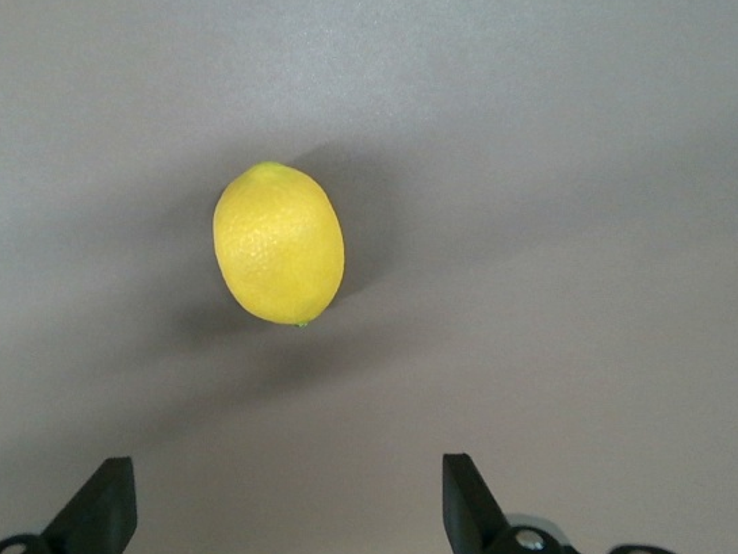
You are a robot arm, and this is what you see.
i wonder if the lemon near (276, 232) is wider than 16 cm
No.
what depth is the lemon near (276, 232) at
~251 mm.
